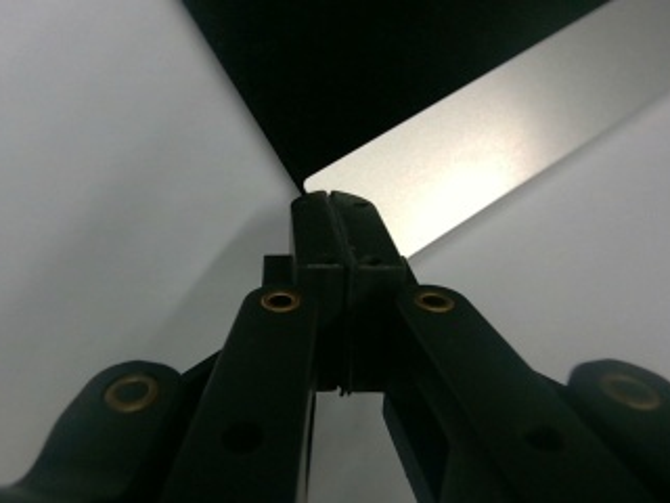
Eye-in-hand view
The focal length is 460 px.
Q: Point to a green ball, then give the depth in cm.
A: No green ball in view, so I can't say.
Q: Camera distance of the point at (279, 223), in cm?
A: 10.9 cm
Q: Work out how far the point at (101, 80) is from the point at (470, 99). (in cm)
A: 9.4 cm
Q: At which pixel can you see a silver strip, and how far away, in cm?
A: (507, 137), 12.4 cm
